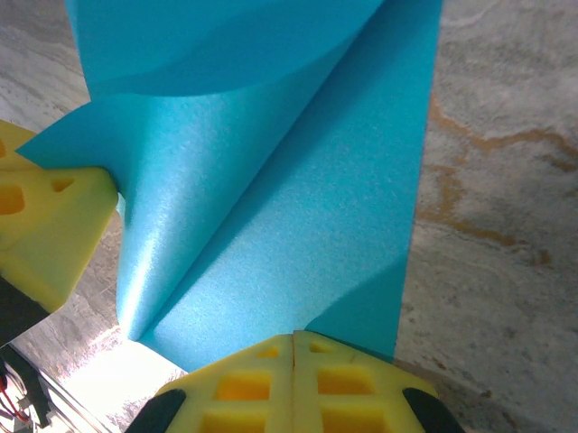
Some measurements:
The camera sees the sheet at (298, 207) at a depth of 3 inches.
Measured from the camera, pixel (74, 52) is 4 inches away.
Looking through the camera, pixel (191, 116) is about 3 inches away.
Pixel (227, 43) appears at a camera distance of 3 inches.
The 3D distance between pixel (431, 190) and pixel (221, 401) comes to 2 inches.
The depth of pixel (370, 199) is 3 inches.
